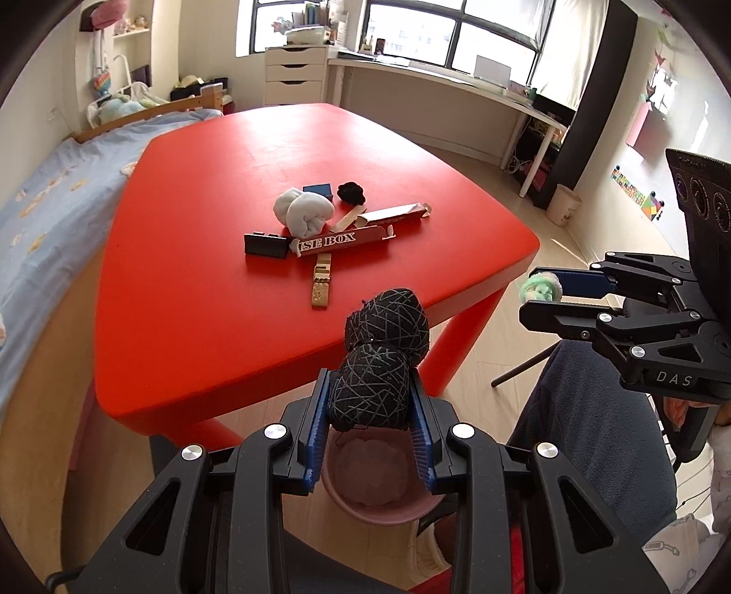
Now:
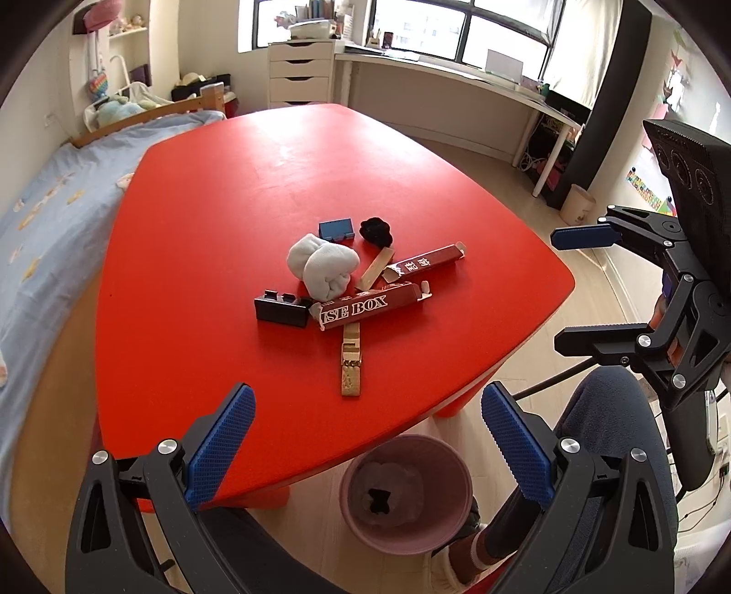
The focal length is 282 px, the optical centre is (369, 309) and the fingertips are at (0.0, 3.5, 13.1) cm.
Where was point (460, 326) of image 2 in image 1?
[421, 263]
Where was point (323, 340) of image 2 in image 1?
[299, 267]
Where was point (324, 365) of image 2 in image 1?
[299, 284]
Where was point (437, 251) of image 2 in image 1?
[403, 207]
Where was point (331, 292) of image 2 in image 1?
[309, 232]
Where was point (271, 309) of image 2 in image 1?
[257, 242]
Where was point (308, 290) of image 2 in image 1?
[290, 231]
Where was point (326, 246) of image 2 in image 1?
[306, 194]
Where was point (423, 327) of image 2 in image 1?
[388, 261]
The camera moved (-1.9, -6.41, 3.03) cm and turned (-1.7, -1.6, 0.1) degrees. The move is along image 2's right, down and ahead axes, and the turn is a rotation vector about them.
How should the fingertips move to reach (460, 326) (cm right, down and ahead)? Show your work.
In image 1: (421, 263)
Lens distortion: small
Corrected for the turn = (421, 263) rotated by (1.7, 1.6, -0.1) degrees = (429, 254)
Shift in y = 254 - 326 = -72 px
Pixels from centre = 254 - 309 = -55 px
Depth = (focal length * move down - pixels from centre * move ahead) / shift = (282 * (-6.41) - (-55) * 3.03) / (-72) = (-1807.62 - (-166.65)) / (-72) = -1640.97 / (-72) = 22.8 cm
Right of the camera ≈ 7.7 cm
Down from the camera ≈ 1.4 cm
Offset = (right, down, depth) - fingertips = (7.7, 1.4, 22.8) - (0.0, 3.5, 13.1) = (7.7, -2.1, 9.7) cm
Between the fingers? no
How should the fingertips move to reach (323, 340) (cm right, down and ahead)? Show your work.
In image 1: (299, 267)
Lens distortion: small
Corrected for the turn = (299, 267) rotated by (1.7, 1.6, -0.1) degrees = (307, 259)
Shift in y = 259 - 340 = -81 px
Pixels from centre = 259 - 309 = -50 px
Depth = (focal length * move down - pixels from centre * move ahead) / shift = (282 * (-6.41) - (-50) * 3.03) / (-81) = (-1807.62 - (-151.5)) / (-81) = -1656.12 / (-81) = 20.4 cm
Right of the camera = (x - centre x) * depth / focal length = (323 - 369) * 20.4 / 282 = -3.3 cm
Down from the camera = (y - centre y) * depth / focal length = (340 - 309) * 20.4 / 282 = 2.2 cm
Offset = (right, down, depth) - fingertips = (-3.3, 2.2, 20.4) - (0.0, 3.5, 13.1) = (-3.3, -1.3, 7.3) cm
Between the fingers? no
